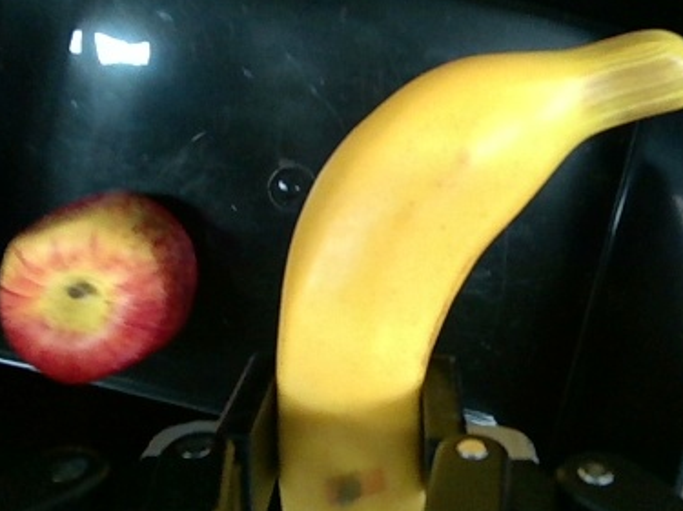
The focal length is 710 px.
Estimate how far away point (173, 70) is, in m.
0.316
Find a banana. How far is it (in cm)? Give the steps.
Pixel: (423, 184)
Edges: (282, 502), (563, 49)
Span in the image = sqrt((563 - 282)^2 + (502 - 49)^2) = 533 px
Real span: about 10.7 cm
Depth = focal length * real span / span in the image = 710 * 10.7 / 533 = 14.3 cm
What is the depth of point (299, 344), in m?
0.137
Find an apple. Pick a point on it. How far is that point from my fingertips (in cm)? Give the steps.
Where the fingertips would meet: at (351, 423), depth: about 16.4 cm
Apple: at (95, 280), depth: about 25.2 cm
Forward = object depth - fingertip depth = 25.2 - 16.4 = 8.8 cm
Right of the fingertips: about -9.7 cm
Down from the fingertips: about -1.8 cm
Total distance = sqrt(forward^2 + right^2 + down^2) = sqrt(8.8^2 + (-9.7)^2 + (-1.8)^2) = 13.2 cm
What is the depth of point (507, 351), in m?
0.326
